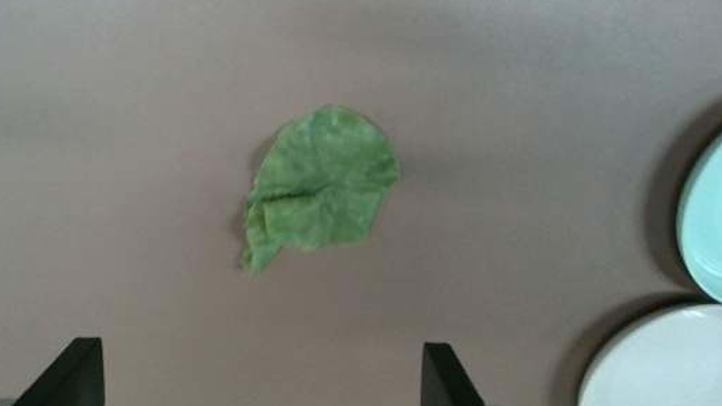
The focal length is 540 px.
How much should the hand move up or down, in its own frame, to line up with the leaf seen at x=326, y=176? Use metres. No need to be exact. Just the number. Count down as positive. -0.03
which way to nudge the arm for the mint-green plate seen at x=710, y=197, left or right right
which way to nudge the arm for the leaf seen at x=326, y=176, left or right right
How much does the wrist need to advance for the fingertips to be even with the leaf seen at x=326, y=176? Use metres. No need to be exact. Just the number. 0.25
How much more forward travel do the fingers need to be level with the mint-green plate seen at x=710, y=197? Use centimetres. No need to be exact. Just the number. 28
